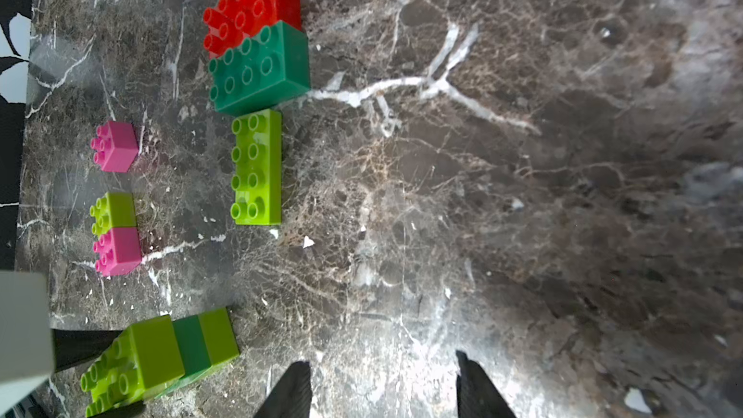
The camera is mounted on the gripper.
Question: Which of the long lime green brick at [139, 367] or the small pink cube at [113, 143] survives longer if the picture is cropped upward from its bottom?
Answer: the small pink cube

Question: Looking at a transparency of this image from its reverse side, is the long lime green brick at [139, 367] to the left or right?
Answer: right

